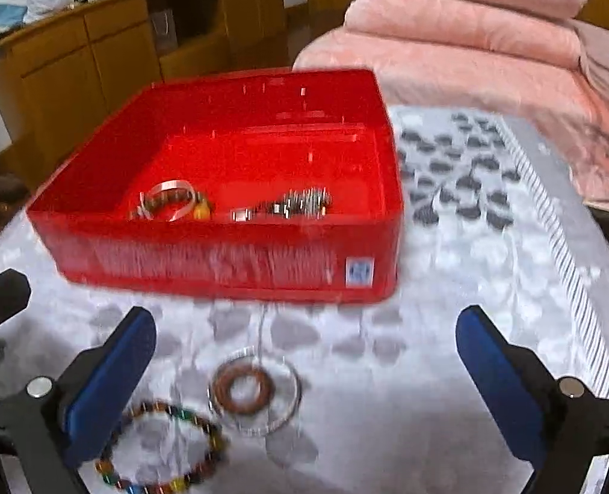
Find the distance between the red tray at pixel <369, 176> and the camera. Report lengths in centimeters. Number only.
31.2

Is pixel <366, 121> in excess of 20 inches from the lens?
No.

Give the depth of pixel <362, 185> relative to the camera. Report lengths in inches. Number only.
11.9

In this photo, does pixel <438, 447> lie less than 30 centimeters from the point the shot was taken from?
Yes.

